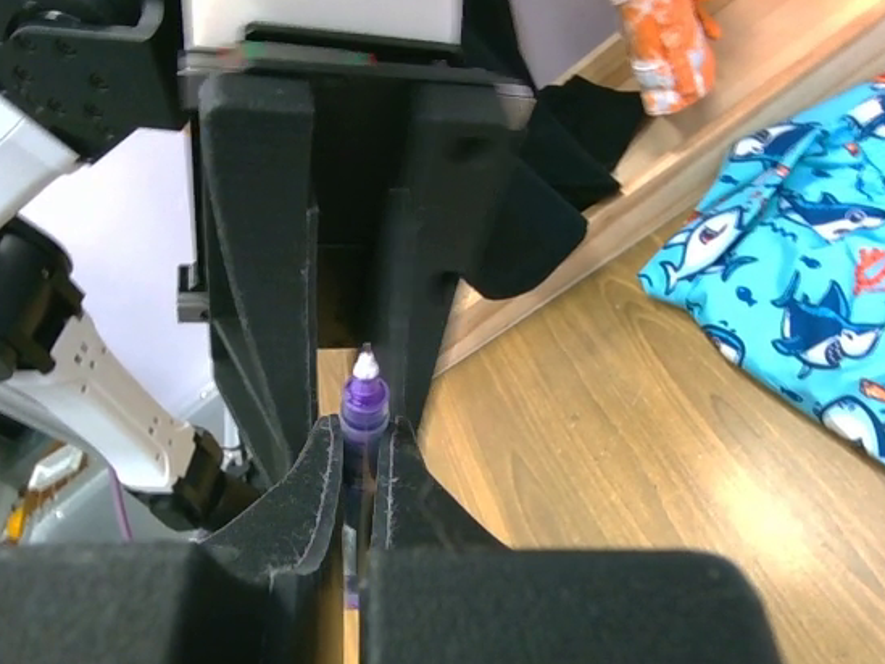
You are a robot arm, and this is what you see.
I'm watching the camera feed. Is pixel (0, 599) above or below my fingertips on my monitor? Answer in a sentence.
Pixel (0, 599) appears below the fingertips in the picture.

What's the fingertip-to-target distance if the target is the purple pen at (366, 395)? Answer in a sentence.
Right now, the purple pen at (366, 395) is 0.029 metres from the gripper tips.

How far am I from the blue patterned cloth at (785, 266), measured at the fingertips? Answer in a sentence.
Right now, the blue patterned cloth at (785, 266) is 0.381 metres from the gripper tips.

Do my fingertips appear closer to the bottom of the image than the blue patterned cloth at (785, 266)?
Yes.

